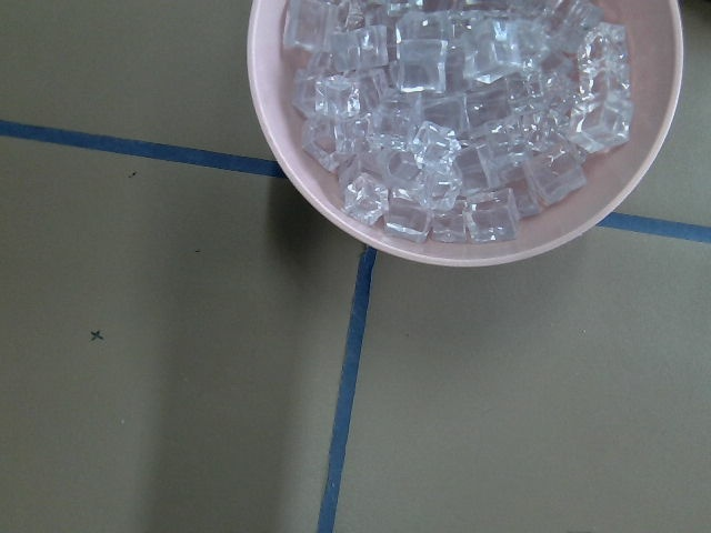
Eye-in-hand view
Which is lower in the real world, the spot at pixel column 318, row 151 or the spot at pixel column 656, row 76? The spot at pixel column 318, row 151
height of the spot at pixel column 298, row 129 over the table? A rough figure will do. 6 cm
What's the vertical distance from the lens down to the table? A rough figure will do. 34 cm
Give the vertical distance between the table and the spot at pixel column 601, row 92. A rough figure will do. 7 cm
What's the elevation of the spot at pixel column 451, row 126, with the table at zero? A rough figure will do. 7 cm
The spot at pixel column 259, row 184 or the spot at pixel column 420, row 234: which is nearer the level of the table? The spot at pixel column 259, row 184
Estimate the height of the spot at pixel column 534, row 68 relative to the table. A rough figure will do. 7 cm
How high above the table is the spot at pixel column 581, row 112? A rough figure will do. 6 cm
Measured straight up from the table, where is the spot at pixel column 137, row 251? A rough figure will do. 0 cm
